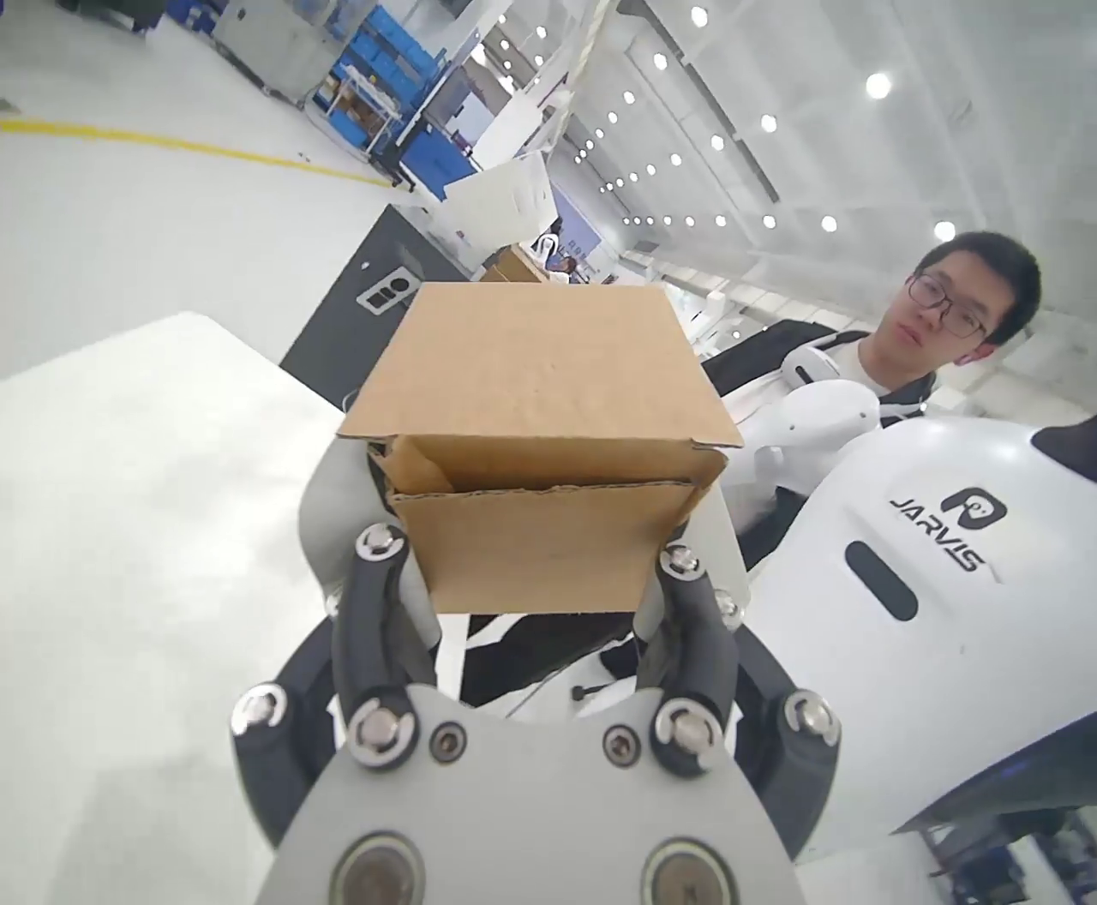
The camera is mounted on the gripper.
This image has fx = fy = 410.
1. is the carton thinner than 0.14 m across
yes
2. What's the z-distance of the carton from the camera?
about 0.096 m
